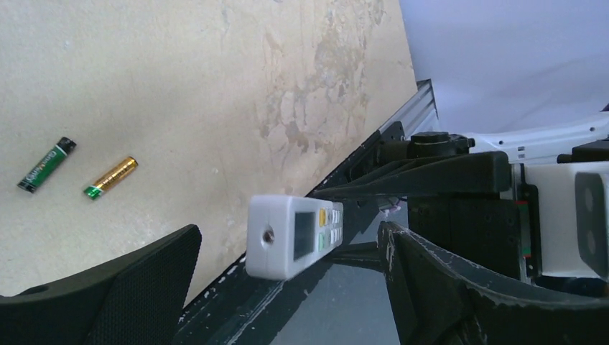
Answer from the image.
Say whether the green-black battery at (46, 165) is less than 0.1 metres from the pincer tips. -> No
Report the distance the gold battery at (110, 178) lies ahead of the fingertips along the gripper's heading. [metres] Digits only. -> 0.078
Can you see if the gold battery at (110, 178) is left of the fingertips? -> Yes
